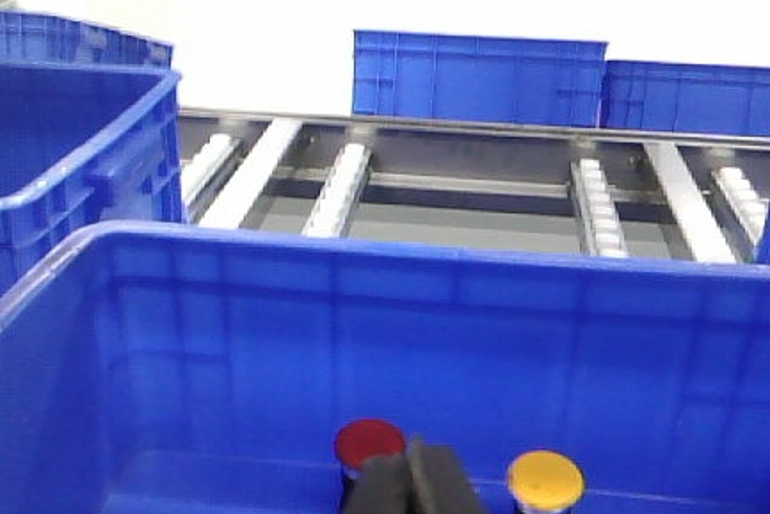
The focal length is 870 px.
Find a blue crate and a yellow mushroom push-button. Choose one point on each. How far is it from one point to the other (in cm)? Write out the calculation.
Blue crate: pixel (511, 80), depth ≈ 135.5 cm
Yellow mushroom push-button: pixel (546, 481), depth ≈ 43.1 cm
Offset across the image ≈ 42.0 cm
Depth offset = 135.5 - 43.1 = 92.4 cm
Distance = √(offset across the image² + depth offset²) = √(42.0² + 92.4²) = 101.5 cm
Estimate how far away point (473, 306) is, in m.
0.476
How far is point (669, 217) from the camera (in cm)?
91.9
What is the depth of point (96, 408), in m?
0.493
